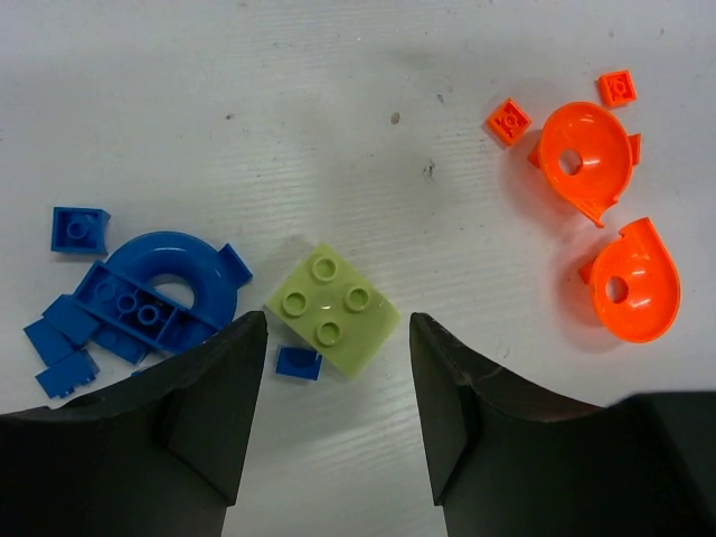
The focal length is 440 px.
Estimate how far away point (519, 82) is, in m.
0.207
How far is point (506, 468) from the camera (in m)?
0.060
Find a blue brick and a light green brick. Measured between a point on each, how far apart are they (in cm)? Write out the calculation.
Blue brick: pixel (78, 228), depth: about 15.4 cm
Light green brick: pixel (329, 304), depth: about 16.0 cm
Difference in the image plane: about 9.3 cm
Depth difference = 16.0 - 15.4 = 0.6 cm
Total distance = sqrt(difference in the image plane^2 + depth difference^2) = sqrt(9.3^2 + 0.6^2) = 9.3 cm
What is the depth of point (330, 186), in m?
0.183
